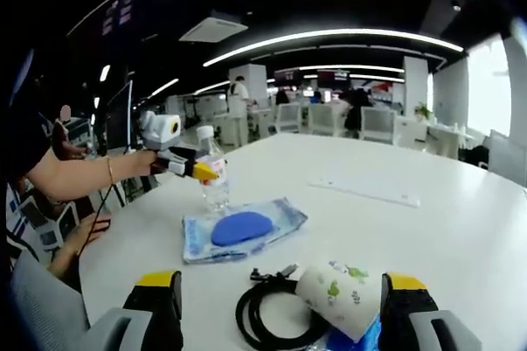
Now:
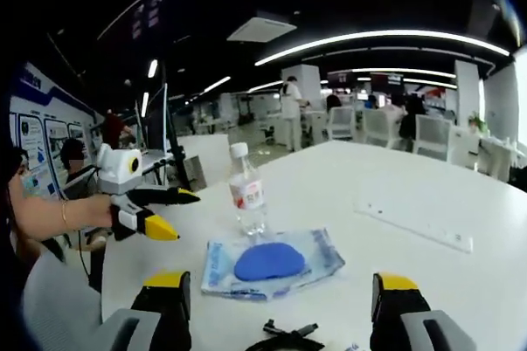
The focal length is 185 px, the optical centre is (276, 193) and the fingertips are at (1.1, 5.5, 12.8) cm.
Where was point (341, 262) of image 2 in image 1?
[304, 217]
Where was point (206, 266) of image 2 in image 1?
[185, 240]
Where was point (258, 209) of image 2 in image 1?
[221, 186]
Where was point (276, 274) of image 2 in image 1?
[249, 236]
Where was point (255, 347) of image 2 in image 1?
[247, 294]
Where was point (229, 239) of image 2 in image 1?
[201, 215]
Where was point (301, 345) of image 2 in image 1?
[287, 286]
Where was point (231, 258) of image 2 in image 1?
[206, 229]
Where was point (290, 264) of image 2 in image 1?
[260, 226]
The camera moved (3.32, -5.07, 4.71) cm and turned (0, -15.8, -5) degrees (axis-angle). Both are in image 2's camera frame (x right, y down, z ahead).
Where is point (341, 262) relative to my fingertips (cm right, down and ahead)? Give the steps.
Match in image 1: (304, 217)
Lens distortion: too large to triangulate
Depth by eye ≈ 24.0 cm
Right of the camera ≈ 9.1 cm
Down from the camera ≈ 9.8 cm
Offset = (right, down, depth) - fingertips = (9.1, 9.8, 24.0) - (1.1, 5.5, 12.8) = (8.0, 4.3, 11.2) cm
Would closing now pinch that exact spot? no
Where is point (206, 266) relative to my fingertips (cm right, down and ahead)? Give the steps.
Match in image 1: (185, 240)
Lens distortion: too large to triangulate
Depth by eye ≈ 26.2 cm
Right of the camera ≈ -11.1 cm
Down from the camera ≈ 11.7 cm
Offset = (right, down, depth) - fingertips = (-11.1, 11.7, 26.2) - (1.1, 5.5, 12.8) = (-12.2, 6.2, 13.4) cm
Would closing now pinch that exact spot? no
